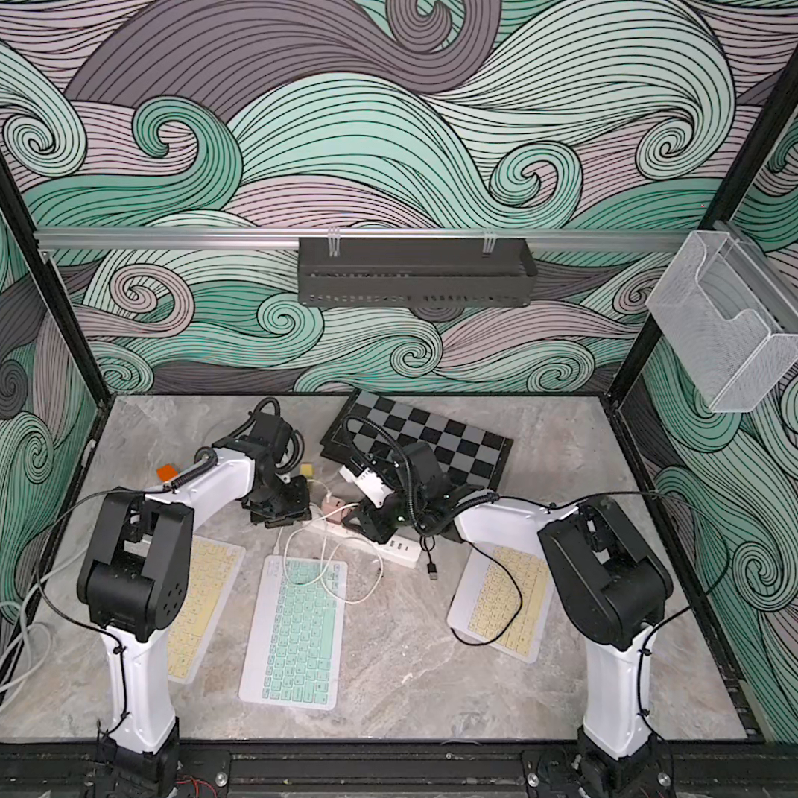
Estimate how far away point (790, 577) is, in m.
0.815
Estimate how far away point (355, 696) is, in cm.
82.5
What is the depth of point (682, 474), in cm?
105.7
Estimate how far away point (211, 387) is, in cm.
126.3
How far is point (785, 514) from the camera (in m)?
0.822
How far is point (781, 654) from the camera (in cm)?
82.8
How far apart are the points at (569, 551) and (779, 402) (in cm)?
56.5
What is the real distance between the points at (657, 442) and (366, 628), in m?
0.736
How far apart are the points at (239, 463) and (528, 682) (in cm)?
56.5
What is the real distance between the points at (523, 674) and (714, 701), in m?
0.284
